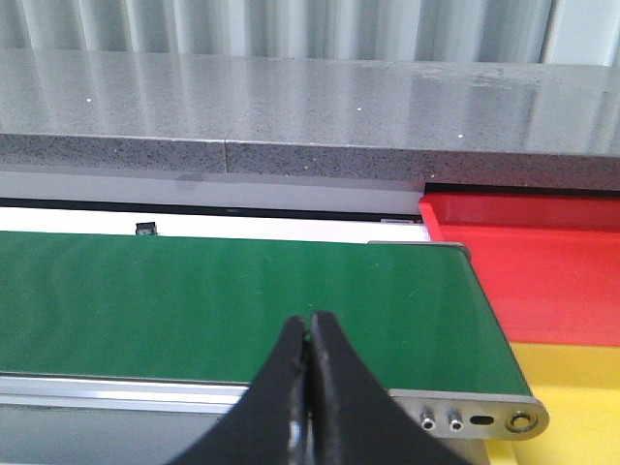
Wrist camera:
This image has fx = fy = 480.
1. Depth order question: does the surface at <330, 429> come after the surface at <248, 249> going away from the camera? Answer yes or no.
no
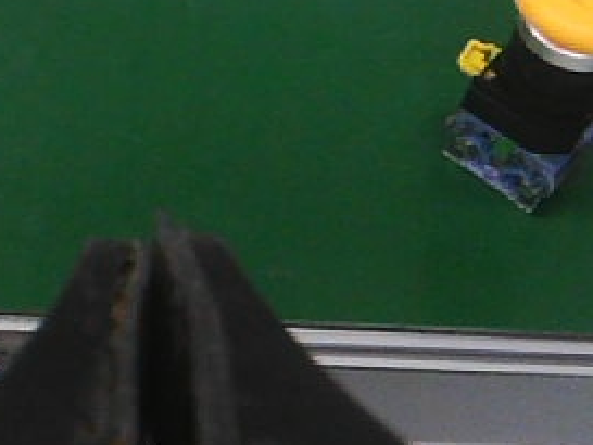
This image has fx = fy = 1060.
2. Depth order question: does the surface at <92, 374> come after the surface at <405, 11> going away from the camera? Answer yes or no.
no
